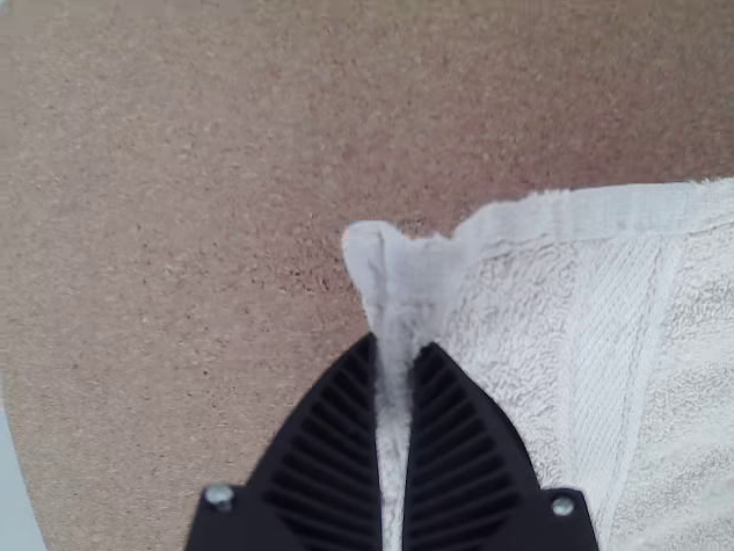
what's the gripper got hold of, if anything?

a white towel's edge

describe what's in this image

A black two-fingered gripper pinches the edge of a white towel over a brown, speckled surface.

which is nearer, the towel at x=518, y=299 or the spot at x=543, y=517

spot at x=543, y=517

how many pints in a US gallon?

There are 8 US pints in a US gallon.

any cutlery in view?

no, none in view

